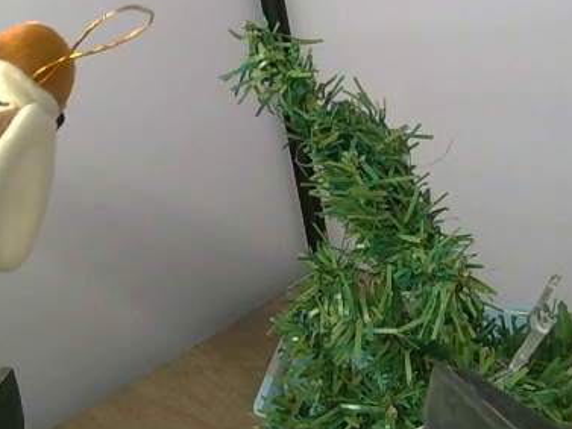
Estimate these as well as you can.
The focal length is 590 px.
which of the spot at <502, 370> and the spot at <565, 255> does the camera see from farther away
1: the spot at <502, 370>
2: the spot at <565, 255>
Answer:
2
When you look at this picture and think about how far things are from the camera, which would you say is nearer, the spot at <125, 50> or the spot at <451, 410>?
1: the spot at <451, 410>
2: the spot at <125, 50>
Answer:
1
Between the spot at <565, 255> and the spot at <451, 410>, what's the distance?
1: 17 cm
2: 47 cm
3: 78 cm
4: 29 cm
Answer:
3
Using depth, how far is the spot at <445, 5> from the spot at <502, 370>?
1: 36 cm
2: 65 cm
3: 20 cm
Answer:
2
Identify the one closer to the camera: the spot at <524, 29> or the spot at <375, 399>.
1: the spot at <375, 399>
2: the spot at <524, 29>
Answer:
1
what depth is the spot at <445, 5> at
1: 77 cm
2: 156 cm
3: 39 cm
Answer:
1
